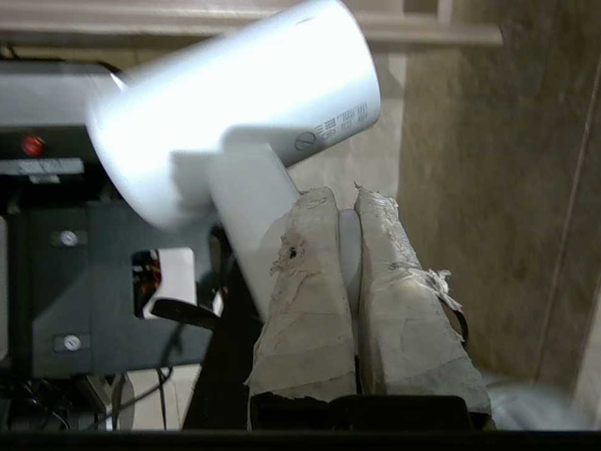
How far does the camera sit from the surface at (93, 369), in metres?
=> 0.349 m.
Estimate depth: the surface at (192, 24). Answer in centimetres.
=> 39.1 cm.
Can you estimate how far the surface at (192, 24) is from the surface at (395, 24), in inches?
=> 8.8 in.
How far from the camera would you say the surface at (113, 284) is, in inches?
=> 13.8 in.
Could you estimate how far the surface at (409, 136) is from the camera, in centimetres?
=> 88.0 cm.
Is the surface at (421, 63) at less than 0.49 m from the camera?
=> No.
